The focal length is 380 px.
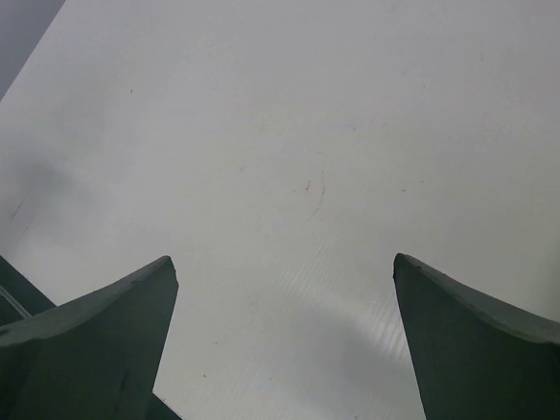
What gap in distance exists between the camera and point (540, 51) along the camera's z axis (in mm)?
321

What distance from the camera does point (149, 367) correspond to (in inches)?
4.61

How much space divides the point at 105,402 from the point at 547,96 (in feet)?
1.223

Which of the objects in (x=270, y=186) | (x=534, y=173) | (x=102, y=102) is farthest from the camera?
(x=102, y=102)

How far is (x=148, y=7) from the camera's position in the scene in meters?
0.569

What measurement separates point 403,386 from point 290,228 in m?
0.163

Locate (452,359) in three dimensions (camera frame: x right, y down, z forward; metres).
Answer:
(0.045, 0.039, 0.094)

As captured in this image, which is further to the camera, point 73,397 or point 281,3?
point 281,3

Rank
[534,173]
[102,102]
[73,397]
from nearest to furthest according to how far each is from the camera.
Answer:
[73,397], [534,173], [102,102]

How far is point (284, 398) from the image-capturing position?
11.38 inches

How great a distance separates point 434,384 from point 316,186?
260mm

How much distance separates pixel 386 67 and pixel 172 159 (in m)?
0.259

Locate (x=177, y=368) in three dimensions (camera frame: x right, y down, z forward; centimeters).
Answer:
(-9.5, 14.6, 33.6)

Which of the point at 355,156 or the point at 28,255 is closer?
the point at 355,156

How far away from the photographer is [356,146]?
1.167ft

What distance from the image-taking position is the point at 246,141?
0.407 metres

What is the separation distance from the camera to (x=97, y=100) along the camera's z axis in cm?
53.5

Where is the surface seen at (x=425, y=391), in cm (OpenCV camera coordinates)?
(4.6, 5.8, 11.3)

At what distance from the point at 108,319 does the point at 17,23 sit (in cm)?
82.3

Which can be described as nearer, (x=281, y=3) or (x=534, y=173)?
(x=534, y=173)

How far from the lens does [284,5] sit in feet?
1.514

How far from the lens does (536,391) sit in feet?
0.203

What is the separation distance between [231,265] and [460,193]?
0.213m
